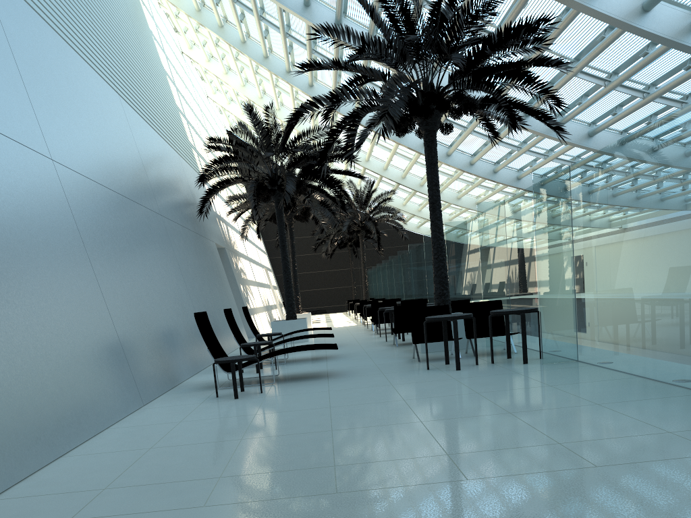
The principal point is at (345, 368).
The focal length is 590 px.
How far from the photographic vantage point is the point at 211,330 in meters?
9.31

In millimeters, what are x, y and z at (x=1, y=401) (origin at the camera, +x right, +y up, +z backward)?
(-2726, -263, -4656)

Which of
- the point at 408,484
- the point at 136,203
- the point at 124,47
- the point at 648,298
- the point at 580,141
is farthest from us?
the point at 580,141

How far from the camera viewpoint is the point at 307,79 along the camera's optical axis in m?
21.8

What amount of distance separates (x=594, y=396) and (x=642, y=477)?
2.49m

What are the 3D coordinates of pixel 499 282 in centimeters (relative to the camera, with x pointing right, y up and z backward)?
(285, 159, -1086)

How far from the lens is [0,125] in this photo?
6.21 m

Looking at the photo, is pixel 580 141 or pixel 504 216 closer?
pixel 504 216

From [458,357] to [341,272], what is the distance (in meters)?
33.7

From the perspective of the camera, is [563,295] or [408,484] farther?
[563,295]

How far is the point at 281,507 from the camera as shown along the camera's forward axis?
11.4 ft

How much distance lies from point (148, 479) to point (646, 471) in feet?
11.0

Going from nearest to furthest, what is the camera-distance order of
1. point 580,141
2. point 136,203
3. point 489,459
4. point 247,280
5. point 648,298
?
point 489,459, point 648,298, point 136,203, point 580,141, point 247,280

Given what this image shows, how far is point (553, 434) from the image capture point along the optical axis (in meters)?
4.53

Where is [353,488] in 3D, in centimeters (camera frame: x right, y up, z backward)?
(5, -76, -370)

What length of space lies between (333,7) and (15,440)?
1547 centimetres

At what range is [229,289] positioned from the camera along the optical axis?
1828 centimetres

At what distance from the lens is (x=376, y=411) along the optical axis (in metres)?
6.01

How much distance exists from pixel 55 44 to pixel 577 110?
480 inches

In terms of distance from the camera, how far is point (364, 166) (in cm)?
2822

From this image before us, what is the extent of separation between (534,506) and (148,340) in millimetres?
7013

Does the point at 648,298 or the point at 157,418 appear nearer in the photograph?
the point at 648,298

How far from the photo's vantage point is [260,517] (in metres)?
3.35
